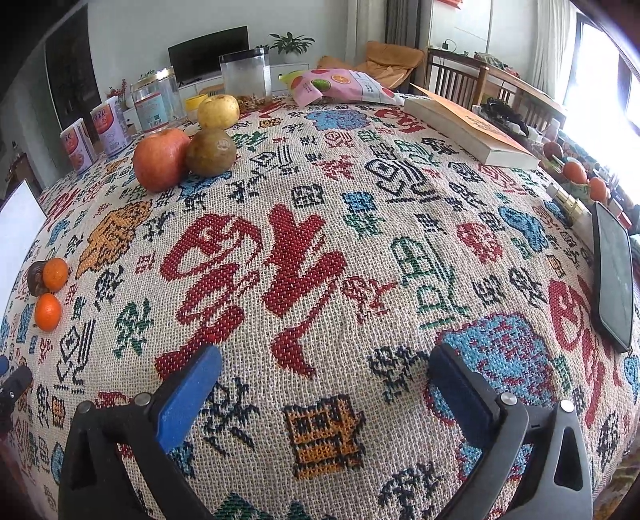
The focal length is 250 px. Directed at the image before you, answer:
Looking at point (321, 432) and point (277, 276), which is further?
point (277, 276)

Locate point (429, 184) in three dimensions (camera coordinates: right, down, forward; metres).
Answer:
(0.092, -0.079, 0.189)

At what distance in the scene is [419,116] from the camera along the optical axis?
1.021 feet

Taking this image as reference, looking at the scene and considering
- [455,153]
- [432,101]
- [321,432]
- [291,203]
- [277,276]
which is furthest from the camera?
[432,101]

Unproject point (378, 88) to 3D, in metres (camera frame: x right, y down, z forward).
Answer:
(0.096, -0.328, 0.333)

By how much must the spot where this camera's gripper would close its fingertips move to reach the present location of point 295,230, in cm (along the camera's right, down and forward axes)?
(-2.0, -6.6, 3.0)

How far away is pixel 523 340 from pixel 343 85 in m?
0.41

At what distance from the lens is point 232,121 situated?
283 millimetres

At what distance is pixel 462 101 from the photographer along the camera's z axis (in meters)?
1.31

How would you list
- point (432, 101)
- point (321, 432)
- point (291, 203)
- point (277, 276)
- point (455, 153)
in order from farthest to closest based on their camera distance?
1. point (432, 101)
2. point (455, 153)
3. point (291, 203)
4. point (277, 276)
5. point (321, 432)

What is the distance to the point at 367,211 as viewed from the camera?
0.17m

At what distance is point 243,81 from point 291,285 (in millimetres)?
384

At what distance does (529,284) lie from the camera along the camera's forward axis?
131mm

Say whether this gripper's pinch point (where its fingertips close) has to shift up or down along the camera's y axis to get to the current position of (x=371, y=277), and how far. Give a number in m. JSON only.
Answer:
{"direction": "up", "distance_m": 0.035}

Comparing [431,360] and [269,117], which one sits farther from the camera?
[269,117]

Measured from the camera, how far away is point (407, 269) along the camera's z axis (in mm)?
140

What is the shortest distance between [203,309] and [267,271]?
0.04 meters

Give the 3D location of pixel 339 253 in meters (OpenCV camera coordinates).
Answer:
(0.010, -0.013, 0.147)

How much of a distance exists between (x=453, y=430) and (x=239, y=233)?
0.17 meters

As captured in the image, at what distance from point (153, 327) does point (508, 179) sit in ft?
1.20

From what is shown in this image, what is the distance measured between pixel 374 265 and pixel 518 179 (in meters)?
0.26

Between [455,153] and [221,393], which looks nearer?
[221,393]

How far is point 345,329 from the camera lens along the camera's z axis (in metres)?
0.12

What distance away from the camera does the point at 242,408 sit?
95 millimetres

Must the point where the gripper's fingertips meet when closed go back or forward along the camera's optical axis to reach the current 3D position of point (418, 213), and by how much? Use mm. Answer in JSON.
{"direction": "forward", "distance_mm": 43}

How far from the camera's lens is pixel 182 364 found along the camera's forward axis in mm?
107

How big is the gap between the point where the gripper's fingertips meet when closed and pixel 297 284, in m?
0.04
